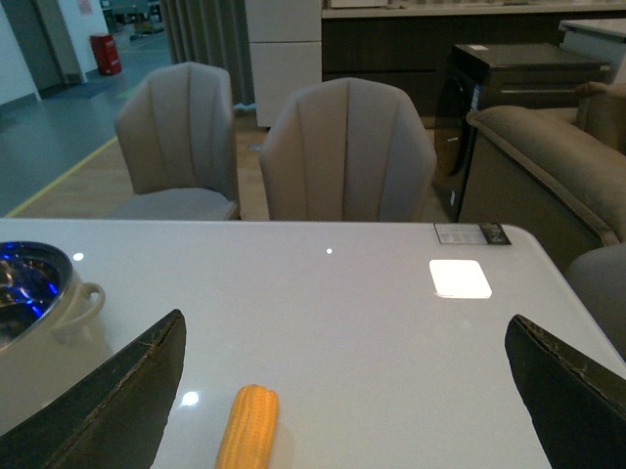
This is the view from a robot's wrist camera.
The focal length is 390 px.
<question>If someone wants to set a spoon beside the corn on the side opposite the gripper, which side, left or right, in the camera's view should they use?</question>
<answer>left</answer>
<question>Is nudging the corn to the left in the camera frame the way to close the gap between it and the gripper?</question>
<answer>no</answer>
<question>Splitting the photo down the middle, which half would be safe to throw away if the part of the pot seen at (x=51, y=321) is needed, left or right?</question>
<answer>right</answer>
